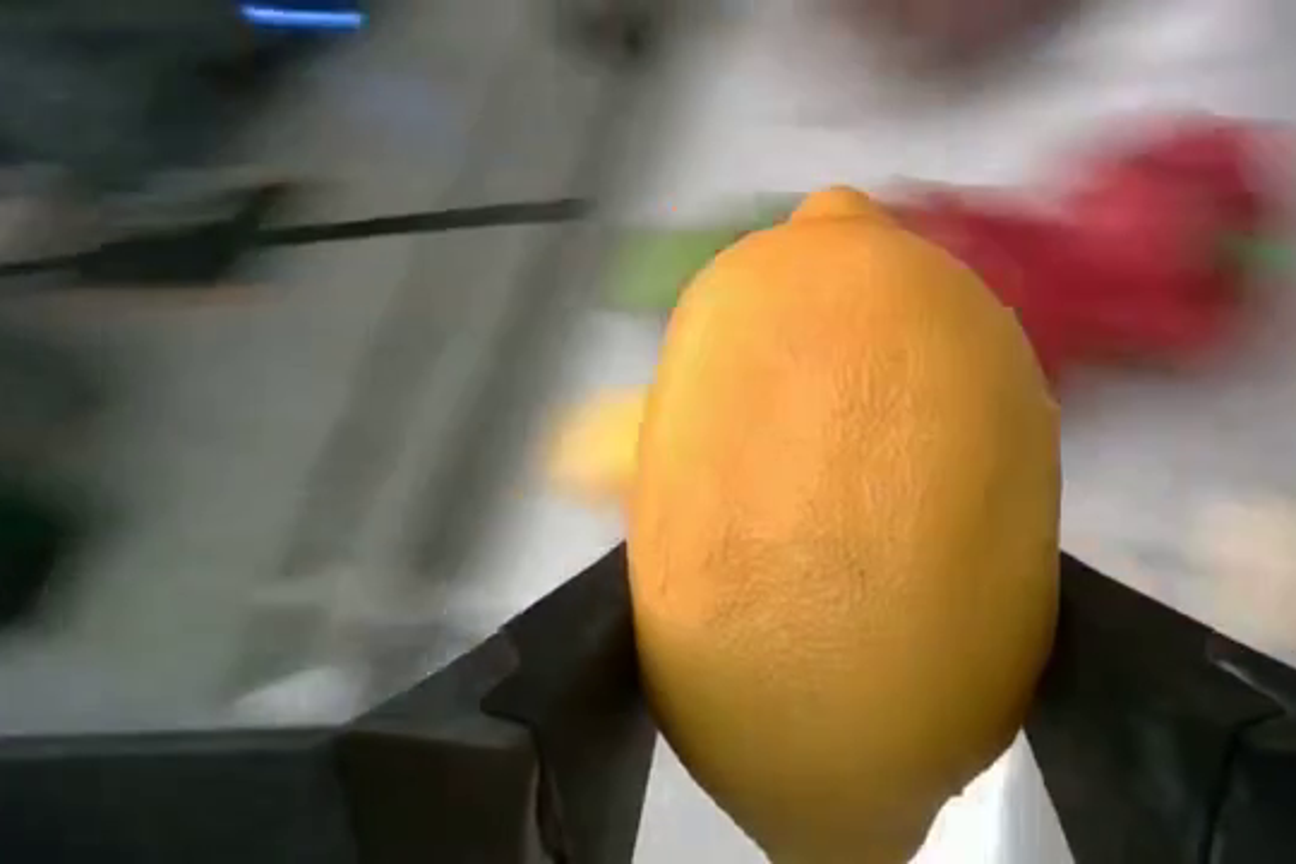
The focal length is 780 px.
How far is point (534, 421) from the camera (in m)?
0.370
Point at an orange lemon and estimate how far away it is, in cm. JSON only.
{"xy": [848, 529], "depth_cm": 7.4}
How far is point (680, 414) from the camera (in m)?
0.082
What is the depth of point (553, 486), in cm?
34.9
